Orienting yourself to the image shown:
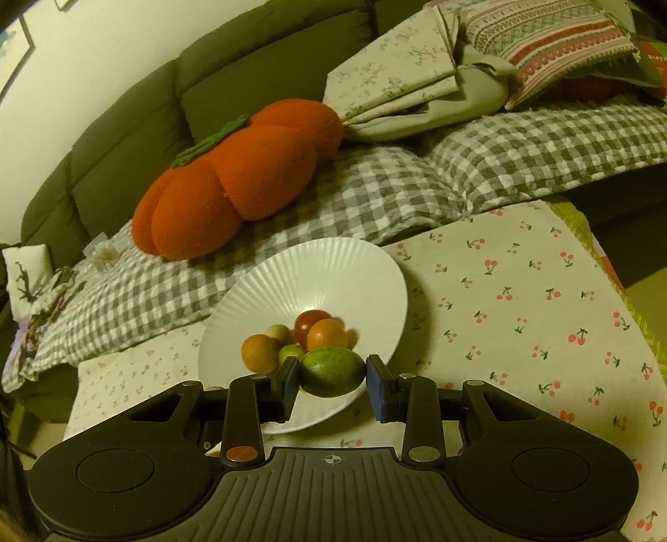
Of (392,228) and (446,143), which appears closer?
(392,228)

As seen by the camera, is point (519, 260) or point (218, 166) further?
point (218, 166)

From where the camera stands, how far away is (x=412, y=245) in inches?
12.41

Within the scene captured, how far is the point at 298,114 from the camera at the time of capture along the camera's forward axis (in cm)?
37.7

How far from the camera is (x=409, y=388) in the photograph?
0.095 meters

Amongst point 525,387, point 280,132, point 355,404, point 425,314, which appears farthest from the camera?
point 280,132

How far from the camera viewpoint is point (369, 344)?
24.6cm

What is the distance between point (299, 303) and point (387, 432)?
0.561 ft

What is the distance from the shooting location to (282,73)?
65.8 cm

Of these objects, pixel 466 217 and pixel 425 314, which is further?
pixel 466 217

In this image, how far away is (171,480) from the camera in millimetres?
44

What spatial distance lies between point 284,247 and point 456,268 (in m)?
0.202

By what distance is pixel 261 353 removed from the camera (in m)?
0.266

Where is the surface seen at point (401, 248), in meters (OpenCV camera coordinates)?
(0.070, -0.042, 0.319)

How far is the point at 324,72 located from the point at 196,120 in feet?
1.302

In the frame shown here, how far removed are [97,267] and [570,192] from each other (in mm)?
908

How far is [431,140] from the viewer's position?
464 millimetres

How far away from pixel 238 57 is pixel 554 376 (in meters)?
0.947

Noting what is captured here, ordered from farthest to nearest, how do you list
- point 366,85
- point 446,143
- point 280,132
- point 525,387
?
point 366,85 > point 446,143 > point 280,132 > point 525,387

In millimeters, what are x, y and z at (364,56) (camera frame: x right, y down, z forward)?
(62, -472, 503)

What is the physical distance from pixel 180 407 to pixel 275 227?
1.120ft

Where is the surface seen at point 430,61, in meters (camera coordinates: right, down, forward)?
(0.147, -0.345, 0.365)

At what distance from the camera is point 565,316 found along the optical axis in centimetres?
20.2
